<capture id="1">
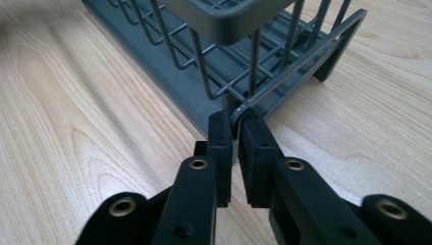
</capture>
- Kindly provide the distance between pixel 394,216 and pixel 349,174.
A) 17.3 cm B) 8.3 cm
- B
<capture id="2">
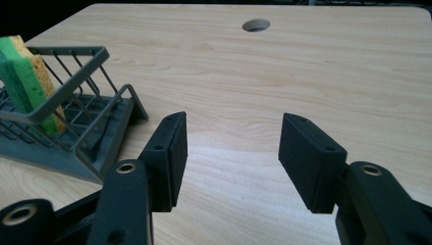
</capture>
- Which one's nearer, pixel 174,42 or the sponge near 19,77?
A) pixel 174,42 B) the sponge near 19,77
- B
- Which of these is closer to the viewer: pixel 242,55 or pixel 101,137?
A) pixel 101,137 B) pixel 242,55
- A
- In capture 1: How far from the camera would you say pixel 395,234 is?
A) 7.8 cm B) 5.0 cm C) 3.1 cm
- B
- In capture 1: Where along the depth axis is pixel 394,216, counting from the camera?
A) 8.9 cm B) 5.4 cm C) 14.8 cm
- B
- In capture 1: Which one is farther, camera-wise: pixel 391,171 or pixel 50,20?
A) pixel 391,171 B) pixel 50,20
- B
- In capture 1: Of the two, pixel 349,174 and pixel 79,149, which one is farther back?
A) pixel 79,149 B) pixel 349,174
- A
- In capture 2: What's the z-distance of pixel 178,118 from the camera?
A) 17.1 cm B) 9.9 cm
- B
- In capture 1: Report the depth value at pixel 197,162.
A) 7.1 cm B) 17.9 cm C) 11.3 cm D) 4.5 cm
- A
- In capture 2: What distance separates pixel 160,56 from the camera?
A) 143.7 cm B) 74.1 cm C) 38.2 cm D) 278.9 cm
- C
